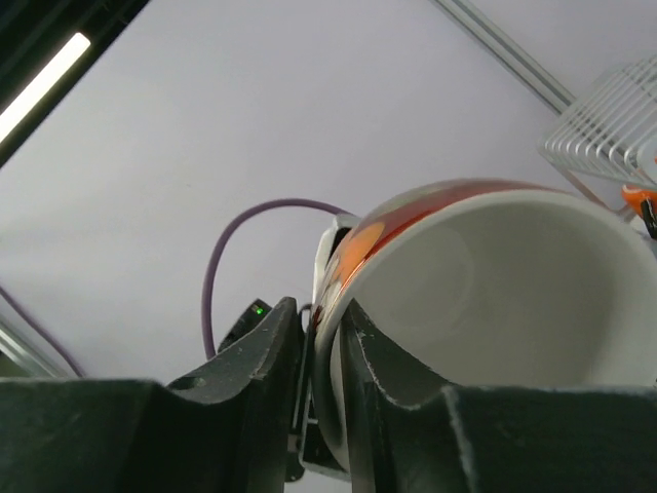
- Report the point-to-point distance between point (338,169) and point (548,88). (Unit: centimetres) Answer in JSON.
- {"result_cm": 41.3}
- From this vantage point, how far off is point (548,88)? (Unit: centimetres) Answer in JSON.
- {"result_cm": 73.0}
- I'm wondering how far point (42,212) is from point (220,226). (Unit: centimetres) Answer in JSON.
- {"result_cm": 34.1}
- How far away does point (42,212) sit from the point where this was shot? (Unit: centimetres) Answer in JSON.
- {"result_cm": 75.5}
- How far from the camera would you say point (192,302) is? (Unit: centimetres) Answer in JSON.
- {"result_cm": 76.1}
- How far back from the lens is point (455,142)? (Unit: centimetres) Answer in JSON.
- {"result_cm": 74.7}
